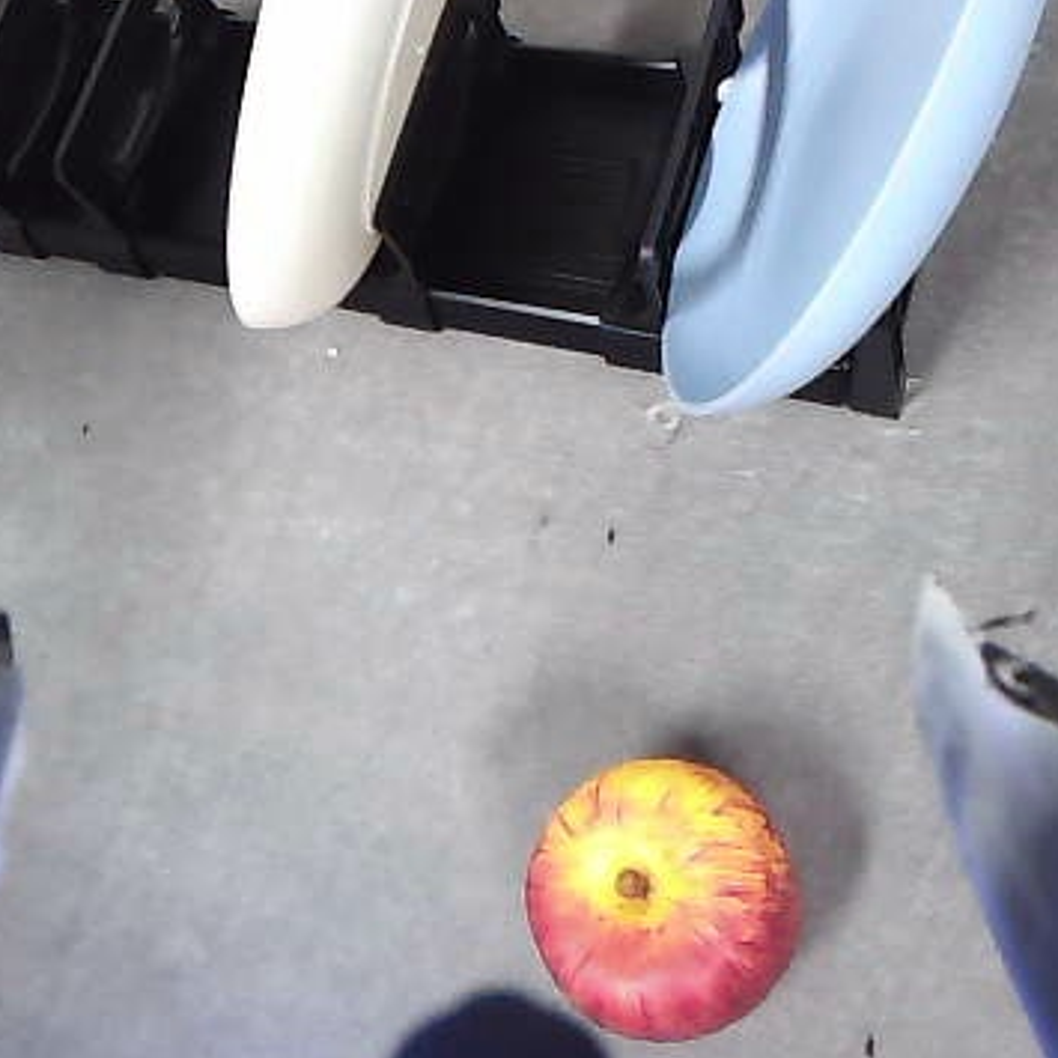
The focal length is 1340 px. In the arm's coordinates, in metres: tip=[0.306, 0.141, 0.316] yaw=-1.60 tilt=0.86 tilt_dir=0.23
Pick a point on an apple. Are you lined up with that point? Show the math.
Apple: pixel (663, 898)
Spot straight below the gripper: (735, 890)
Offset right in the image ~ -0.019 m
Offset up in the image ~ -0.002 m
Image right, in the arm's axes = (cos(yaw), sin(yaw)) = (cos(-1.60), sin(-1.60)) = (-0.029, -1.000)
Image up, in the arm's axes = (-sin(yaw), cos(yaw)) = (1.000, -0.029)
Move = offset right * image right + offset up * image up = -0.019 * (-0.029, -1.000) + (-0.002) * (1.000, -0.029) = (-0.001, 0.019) m
Target = tip + move = (0.306, 0.141) + (-0.001, 0.019) = (0.305, 0.160) m
Distance to move = sqrt((-0.001)**2 + 0.019**2) = 0.019 m
Lined up (within 0.02 m)? 0.019 < 0.02, so yes
